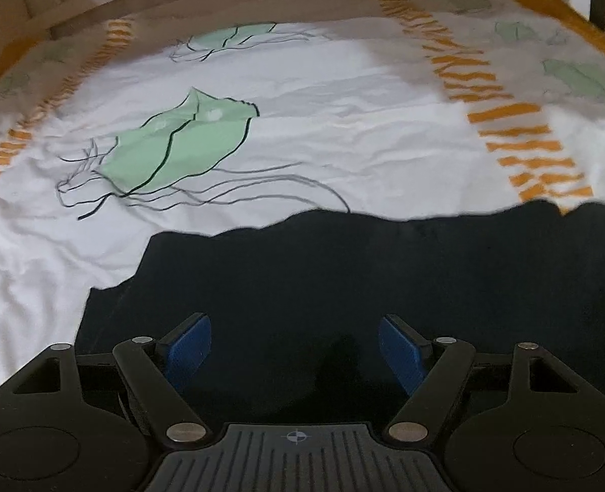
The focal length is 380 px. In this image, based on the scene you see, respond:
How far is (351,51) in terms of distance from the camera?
55.7 cm

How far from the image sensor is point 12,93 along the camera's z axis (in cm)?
66.4

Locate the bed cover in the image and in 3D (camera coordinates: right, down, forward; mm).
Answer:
[326, 136], at (26, -120, 398)

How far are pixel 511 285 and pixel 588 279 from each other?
2.48 inches

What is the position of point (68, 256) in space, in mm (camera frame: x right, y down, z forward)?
(-227, 12, 314)

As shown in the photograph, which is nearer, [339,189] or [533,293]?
[533,293]

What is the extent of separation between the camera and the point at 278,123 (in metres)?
0.430

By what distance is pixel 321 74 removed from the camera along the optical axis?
1.713 ft

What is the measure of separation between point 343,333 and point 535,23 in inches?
33.87

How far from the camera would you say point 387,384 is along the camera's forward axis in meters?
0.187

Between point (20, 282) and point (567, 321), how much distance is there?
17.97 inches

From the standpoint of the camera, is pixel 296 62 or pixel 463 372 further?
pixel 296 62

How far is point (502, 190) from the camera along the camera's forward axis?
0.983 feet

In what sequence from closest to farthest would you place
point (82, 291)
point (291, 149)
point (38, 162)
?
point (82, 291), point (291, 149), point (38, 162)

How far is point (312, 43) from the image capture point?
604 mm

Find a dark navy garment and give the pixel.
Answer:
(401, 282)

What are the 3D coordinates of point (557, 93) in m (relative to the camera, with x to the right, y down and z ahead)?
(0.362, -0.211, 0.408)

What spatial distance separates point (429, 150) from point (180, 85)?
0.437 m

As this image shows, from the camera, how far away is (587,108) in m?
0.367
